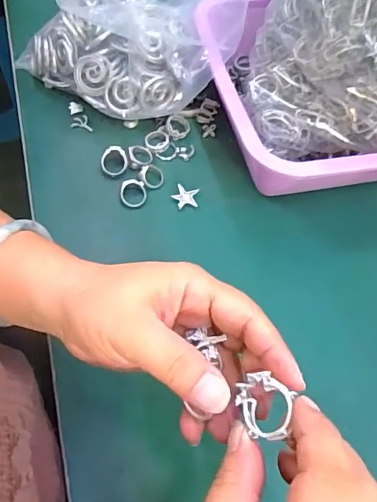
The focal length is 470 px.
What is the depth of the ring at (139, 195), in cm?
42.1
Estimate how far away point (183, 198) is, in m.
0.422
